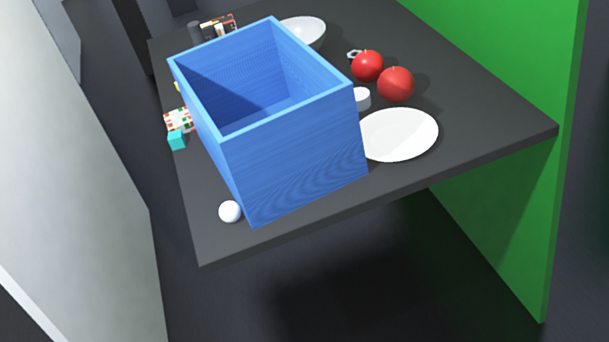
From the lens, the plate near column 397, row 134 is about 1.2 meters away.
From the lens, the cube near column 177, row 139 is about 1.3 meters away.
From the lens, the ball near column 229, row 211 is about 1.1 meters away.
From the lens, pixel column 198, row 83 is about 1.2 meters away.
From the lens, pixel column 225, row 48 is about 1.2 meters away.
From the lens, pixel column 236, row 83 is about 1.3 meters away.
